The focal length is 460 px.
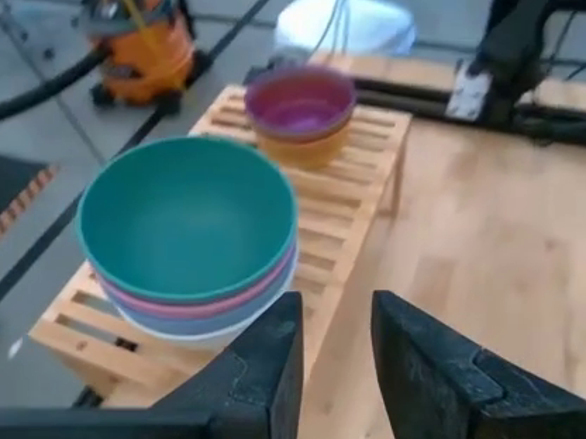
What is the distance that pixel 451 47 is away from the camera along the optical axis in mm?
2332

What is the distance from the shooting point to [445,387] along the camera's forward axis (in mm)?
66

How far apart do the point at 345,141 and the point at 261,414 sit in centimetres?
47.5

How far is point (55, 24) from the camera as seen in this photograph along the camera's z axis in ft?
10.188

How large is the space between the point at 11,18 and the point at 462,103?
332.1cm

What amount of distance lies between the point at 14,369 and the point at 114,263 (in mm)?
1507

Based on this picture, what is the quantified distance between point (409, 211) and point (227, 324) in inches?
17.16

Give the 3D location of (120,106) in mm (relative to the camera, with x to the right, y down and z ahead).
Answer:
(-915, -601, 2451)

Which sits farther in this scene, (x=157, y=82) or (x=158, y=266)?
(x=157, y=82)

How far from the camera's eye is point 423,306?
1.872 ft

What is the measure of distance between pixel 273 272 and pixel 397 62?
0.732 meters

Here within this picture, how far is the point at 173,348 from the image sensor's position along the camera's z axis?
385 mm

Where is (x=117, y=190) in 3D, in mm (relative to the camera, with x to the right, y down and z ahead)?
(-128, -21, 336)

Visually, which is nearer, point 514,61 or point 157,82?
point 514,61

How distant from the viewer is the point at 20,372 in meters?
1.494

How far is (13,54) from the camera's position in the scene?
2.973 metres

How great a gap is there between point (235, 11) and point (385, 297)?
129.28 inches

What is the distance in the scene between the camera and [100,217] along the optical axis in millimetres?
320

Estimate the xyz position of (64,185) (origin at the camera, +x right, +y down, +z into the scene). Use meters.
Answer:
(-1.038, -0.156, 2.087)

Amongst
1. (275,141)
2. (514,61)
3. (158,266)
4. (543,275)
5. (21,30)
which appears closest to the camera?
(158,266)

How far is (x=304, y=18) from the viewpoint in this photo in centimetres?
151.0

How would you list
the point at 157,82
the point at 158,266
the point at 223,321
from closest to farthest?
the point at 223,321
the point at 158,266
the point at 157,82
